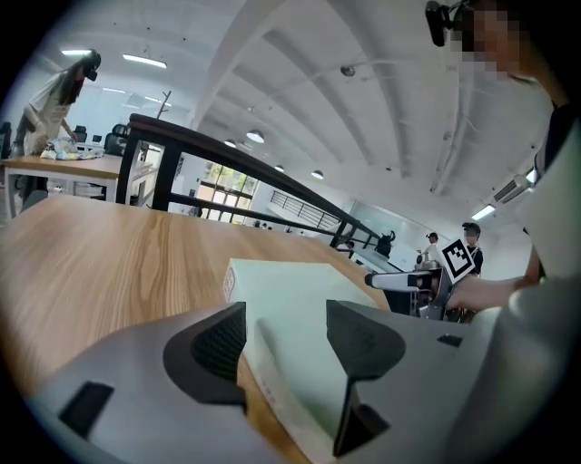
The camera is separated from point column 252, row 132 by 331.4 cm.
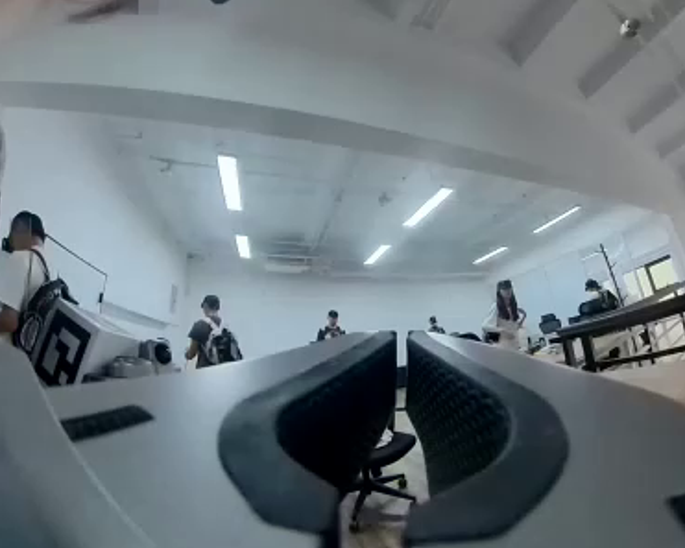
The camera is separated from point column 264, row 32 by 135.0 cm.
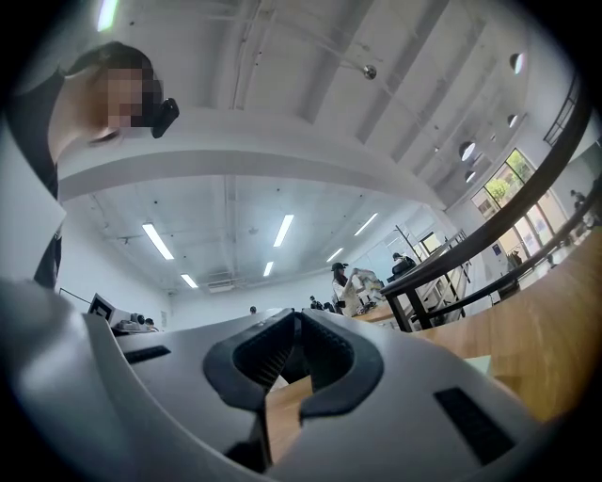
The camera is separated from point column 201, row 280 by 492.7 cm.
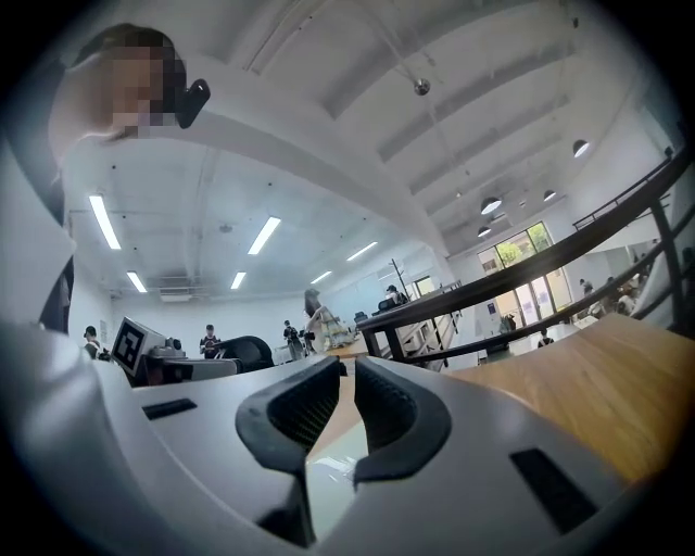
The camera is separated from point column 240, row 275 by 405.8 cm.
